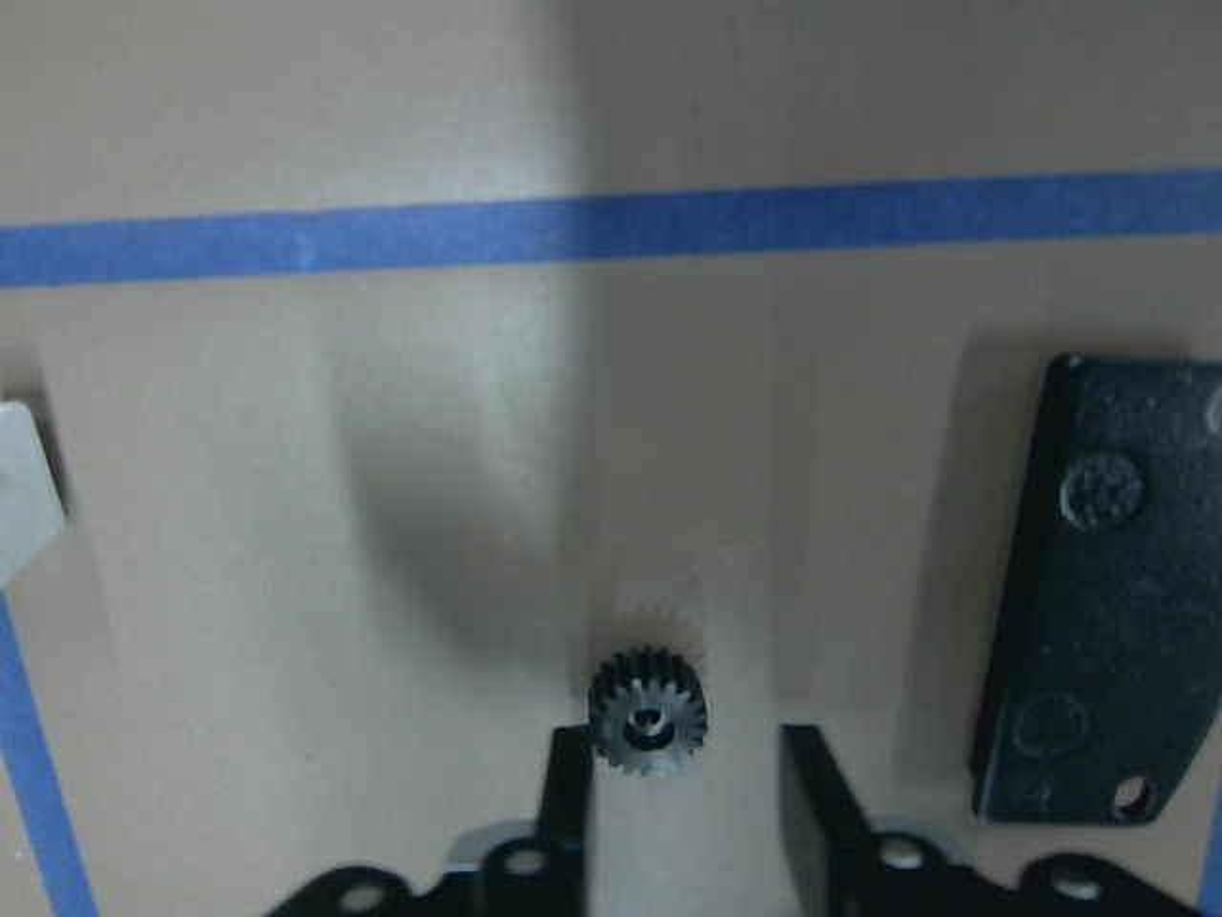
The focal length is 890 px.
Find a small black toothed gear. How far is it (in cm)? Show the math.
Position in the image: (646, 698)
Endpoints: (639, 649), (655, 772)
Size in pixels = sqrt((655 - 639)**2 + (772 - 649)**2) = 124 px
Actual size ~ 2.2 cm
Distance from the camera = focal length * actual size / size in pixels = 890 * 2.2 / 124 = 15.8 cm
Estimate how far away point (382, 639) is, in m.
0.167
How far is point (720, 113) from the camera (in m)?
0.138
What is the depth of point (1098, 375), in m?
0.141
